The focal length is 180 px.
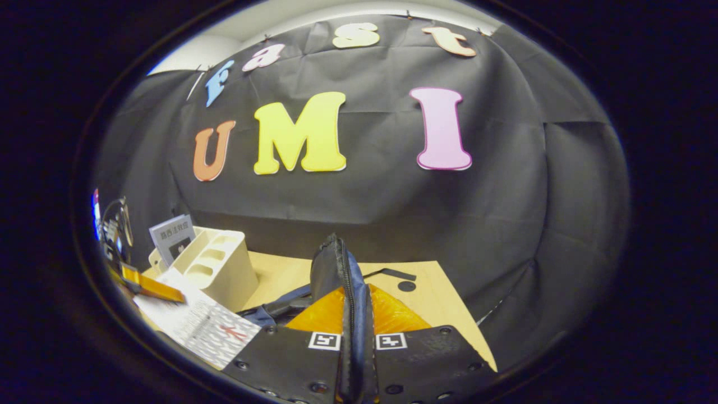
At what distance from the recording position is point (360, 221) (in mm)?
568

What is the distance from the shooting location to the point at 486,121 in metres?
0.381

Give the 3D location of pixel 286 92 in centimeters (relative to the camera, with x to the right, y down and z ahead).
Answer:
(-24.9, -52.2, 48.9)

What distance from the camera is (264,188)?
594mm

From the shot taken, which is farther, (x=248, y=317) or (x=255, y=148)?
(x=255, y=148)

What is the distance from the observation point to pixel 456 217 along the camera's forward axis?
1.702 ft

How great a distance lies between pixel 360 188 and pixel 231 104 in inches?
29.41

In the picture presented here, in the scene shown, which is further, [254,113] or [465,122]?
[254,113]

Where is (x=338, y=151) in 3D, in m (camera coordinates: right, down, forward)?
(-0.048, -0.229, 0.521)

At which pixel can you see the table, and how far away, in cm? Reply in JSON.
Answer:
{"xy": [443, 303], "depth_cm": 41.3}

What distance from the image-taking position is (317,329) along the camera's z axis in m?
0.078

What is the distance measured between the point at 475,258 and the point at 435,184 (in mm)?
342

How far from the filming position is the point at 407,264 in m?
0.618

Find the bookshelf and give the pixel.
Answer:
(218, 264)

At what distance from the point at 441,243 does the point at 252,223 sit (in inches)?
27.35

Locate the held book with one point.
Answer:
(197,326)

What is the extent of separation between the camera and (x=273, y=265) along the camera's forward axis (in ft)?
2.001

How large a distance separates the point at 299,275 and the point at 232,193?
45.6 centimetres

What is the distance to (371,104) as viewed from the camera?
46.3 centimetres

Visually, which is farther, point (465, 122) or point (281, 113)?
point (281, 113)
